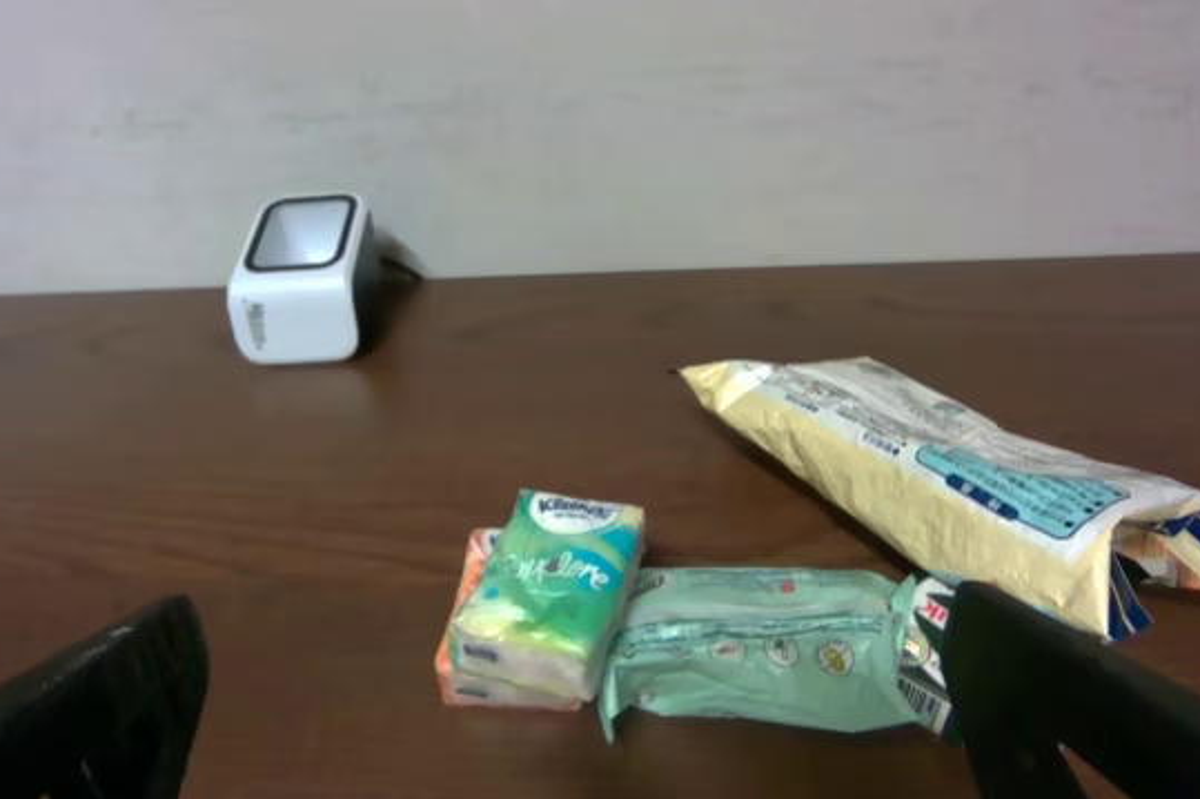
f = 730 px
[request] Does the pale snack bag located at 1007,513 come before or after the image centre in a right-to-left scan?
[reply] before
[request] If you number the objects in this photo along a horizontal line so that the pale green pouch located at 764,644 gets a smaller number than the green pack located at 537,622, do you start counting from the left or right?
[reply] right
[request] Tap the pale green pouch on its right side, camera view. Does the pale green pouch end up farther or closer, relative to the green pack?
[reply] closer
